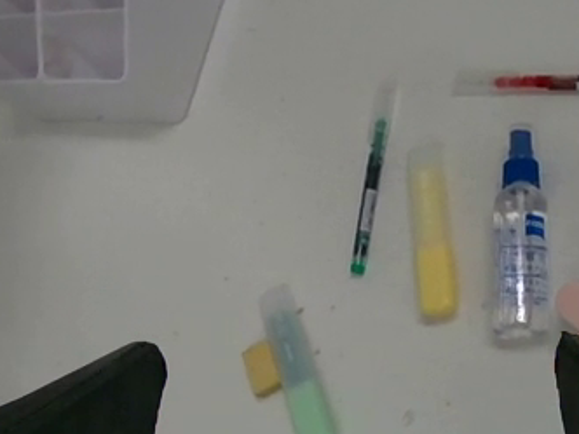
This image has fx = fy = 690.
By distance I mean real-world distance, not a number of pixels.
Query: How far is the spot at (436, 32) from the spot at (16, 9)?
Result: approx 398 mm
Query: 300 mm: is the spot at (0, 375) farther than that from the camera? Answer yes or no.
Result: Yes
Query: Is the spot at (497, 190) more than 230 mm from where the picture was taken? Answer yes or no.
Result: Yes
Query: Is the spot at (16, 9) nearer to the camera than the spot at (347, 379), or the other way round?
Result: The closer one is the spot at (347, 379).
